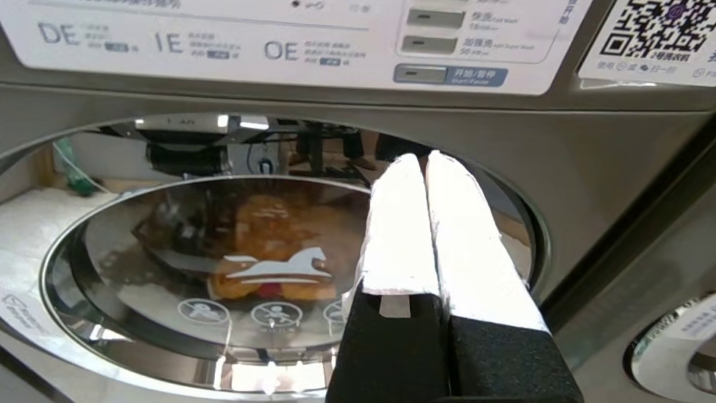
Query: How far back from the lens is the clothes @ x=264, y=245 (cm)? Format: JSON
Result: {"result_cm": 43.0}
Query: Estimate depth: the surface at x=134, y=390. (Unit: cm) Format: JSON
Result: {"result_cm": 69.6}
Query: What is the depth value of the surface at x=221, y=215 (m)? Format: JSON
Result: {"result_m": 0.391}
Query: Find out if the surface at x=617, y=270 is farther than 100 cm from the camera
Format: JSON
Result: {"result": false}
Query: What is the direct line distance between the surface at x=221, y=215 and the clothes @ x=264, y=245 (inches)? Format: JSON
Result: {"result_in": 2.1}
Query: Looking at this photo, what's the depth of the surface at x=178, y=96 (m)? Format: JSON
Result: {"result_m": 0.272}
